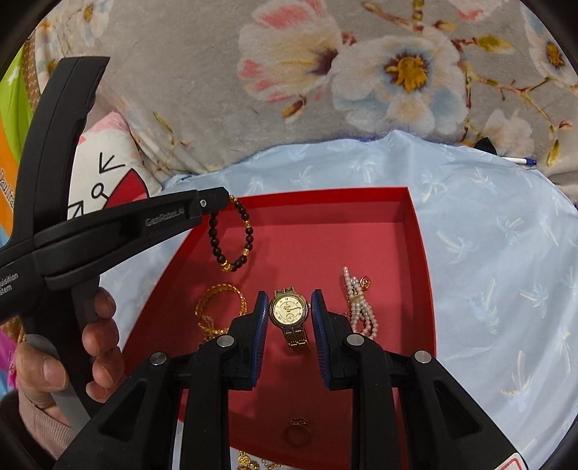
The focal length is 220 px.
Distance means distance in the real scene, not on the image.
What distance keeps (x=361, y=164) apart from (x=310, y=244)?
0.145m

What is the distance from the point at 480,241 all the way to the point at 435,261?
6.6 cm

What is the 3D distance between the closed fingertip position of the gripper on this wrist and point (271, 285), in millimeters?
98

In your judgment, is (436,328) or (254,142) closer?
(436,328)

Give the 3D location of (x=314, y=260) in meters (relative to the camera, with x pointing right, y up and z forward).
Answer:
(0.025, -0.018, 0.232)

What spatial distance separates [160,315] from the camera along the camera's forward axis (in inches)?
7.69

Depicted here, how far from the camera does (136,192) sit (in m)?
0.426

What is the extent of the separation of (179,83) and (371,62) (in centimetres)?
33.3

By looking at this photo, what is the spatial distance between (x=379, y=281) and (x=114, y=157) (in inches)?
23.37

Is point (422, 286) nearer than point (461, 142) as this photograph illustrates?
Yes

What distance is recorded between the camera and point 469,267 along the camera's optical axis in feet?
0.548

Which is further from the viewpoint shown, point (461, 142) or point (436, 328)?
point (461, 142)

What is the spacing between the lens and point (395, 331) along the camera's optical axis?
0.517 ft

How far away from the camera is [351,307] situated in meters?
0.177

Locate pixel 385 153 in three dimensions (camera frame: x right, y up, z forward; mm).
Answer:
(143, 136, 297)

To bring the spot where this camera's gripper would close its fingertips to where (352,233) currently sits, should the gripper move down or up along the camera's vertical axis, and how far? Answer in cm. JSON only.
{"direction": "up", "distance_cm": 4.8}

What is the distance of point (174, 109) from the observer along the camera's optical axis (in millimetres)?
351

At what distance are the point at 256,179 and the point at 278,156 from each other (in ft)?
0.243

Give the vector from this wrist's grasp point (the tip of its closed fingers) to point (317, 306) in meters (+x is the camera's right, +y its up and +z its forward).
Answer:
(0.012, 0.006, -0.024)

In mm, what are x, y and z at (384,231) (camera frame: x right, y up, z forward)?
(104, 13, 232)

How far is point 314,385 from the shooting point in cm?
14.5

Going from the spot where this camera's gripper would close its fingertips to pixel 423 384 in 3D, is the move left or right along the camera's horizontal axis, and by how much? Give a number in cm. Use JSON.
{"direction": "right", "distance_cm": 4.1}

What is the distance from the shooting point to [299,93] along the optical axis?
302 mm

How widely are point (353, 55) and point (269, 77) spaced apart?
136 millimetres

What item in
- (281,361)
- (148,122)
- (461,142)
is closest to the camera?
(281,361)

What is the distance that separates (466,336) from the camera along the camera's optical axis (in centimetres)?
13.1

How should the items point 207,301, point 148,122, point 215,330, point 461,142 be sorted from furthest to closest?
point 148,122, point 461,142, point 207,301, point 215,330
